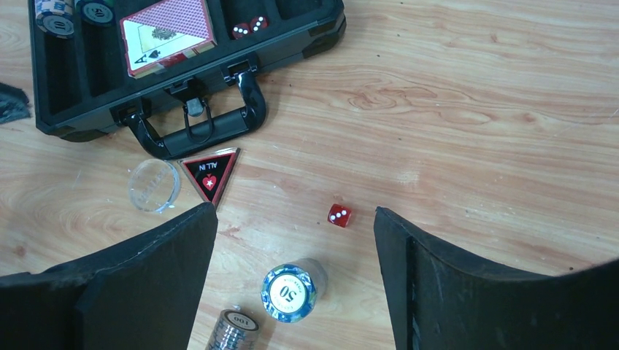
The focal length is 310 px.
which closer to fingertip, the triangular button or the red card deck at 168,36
triangular button
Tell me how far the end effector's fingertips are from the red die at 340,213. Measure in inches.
5.2
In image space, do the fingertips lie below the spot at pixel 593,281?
no
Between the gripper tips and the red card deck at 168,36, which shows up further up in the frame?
the red card deck at 168,36
